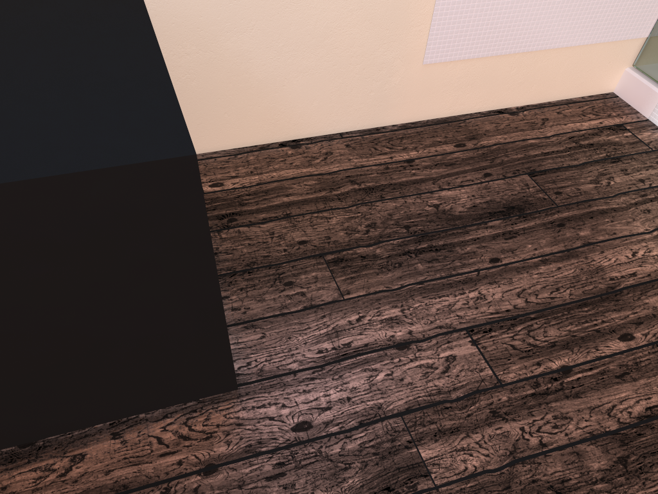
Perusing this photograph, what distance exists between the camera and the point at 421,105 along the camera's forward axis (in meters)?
2.37

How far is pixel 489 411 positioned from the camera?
1501 millimetres

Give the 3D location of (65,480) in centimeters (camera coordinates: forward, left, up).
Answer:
(133, 62, -49)

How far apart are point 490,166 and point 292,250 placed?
905 mm

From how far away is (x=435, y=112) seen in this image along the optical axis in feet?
7.97

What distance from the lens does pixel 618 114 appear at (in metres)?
2.54

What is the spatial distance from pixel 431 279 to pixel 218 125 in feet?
3.24

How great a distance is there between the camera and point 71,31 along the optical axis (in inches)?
43.9

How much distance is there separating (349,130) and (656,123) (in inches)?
53.4

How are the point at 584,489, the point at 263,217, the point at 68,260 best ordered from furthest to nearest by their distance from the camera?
the point at 263,217 > the point at 584,489 > the point at 68,260

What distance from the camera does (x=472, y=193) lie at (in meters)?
2.10

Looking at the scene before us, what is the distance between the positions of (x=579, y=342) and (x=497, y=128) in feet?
3.63

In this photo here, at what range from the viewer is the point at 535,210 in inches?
80.9

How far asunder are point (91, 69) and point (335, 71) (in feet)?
4.08

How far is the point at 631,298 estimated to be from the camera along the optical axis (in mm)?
1784

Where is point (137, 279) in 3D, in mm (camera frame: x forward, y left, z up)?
(1032, 347, -18)

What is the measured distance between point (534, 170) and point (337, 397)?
1.28 metres

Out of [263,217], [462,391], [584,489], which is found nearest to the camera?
[584,489]

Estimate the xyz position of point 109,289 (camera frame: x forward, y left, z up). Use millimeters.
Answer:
(1029, 396, -35)

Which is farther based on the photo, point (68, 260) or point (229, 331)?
point (229, 331)

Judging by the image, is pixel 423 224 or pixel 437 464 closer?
pixel 437 464

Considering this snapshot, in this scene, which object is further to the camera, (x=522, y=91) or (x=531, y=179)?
(x=522, y=91)

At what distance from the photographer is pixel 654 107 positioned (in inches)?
97.8
